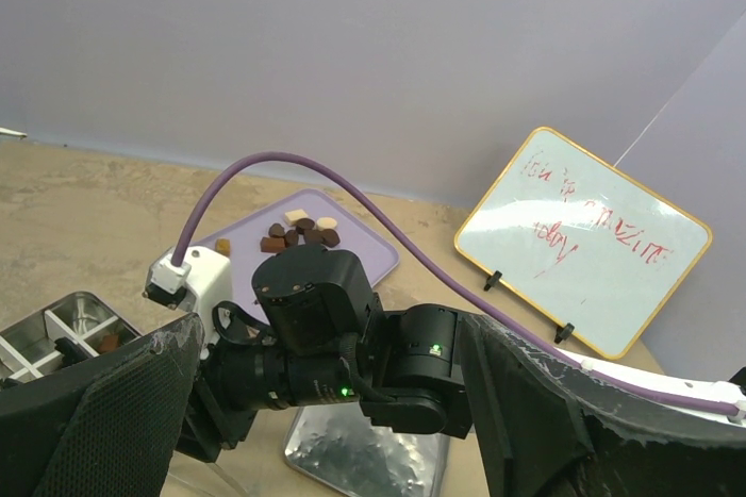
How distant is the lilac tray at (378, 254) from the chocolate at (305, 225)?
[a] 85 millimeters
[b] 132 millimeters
b
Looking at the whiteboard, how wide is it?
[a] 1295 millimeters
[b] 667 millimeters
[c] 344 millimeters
c
